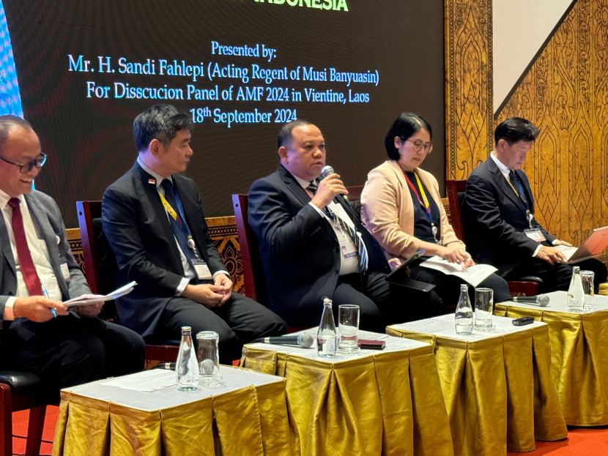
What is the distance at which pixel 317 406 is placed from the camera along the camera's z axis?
8.71 ft

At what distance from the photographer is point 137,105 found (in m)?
4.48

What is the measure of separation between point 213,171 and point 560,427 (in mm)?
2495

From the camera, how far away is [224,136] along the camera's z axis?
16.0ft

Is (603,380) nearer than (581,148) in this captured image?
Yes

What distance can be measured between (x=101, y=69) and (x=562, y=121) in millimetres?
4796

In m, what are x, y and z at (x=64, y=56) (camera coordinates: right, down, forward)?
(-1.25, -0.89, 4.17)

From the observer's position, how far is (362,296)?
3758 millimetres

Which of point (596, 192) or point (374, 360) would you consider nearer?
point (374, 360)

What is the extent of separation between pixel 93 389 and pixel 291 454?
0.64 m

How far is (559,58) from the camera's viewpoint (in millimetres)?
7422

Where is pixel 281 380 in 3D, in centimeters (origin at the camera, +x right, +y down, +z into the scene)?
(-7, 47, 248)

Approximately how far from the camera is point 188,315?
3.18 meters

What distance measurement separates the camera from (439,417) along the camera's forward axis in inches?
114

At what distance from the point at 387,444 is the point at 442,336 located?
21.0 inches

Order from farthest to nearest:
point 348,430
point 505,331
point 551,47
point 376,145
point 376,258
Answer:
point 551,47
point 376,145
point 376,258
point 505,331
point 348,430

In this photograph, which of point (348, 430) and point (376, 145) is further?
point (376, 145)

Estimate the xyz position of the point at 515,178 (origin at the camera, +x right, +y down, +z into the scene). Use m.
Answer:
(1.32, -0.31, 5.00)

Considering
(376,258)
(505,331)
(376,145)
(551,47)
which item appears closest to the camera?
(505,331)

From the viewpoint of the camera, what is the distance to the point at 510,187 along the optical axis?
491 centimetres

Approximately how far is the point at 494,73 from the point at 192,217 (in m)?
4.02

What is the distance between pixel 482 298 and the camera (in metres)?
3.19

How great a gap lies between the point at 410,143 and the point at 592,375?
155cm
